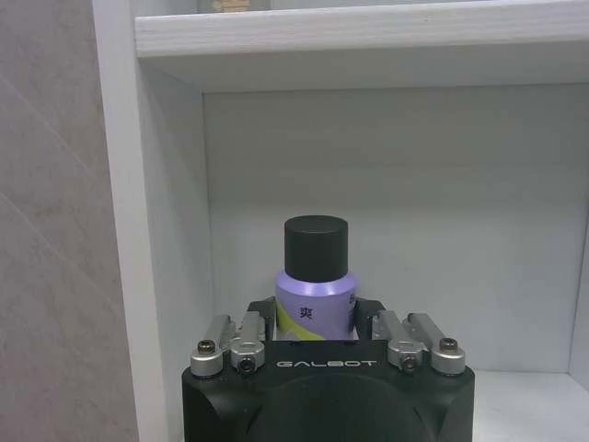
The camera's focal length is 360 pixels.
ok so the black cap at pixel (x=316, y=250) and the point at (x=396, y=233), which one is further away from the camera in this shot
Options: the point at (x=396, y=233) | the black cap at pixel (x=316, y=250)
the point at (x=396, y=233)
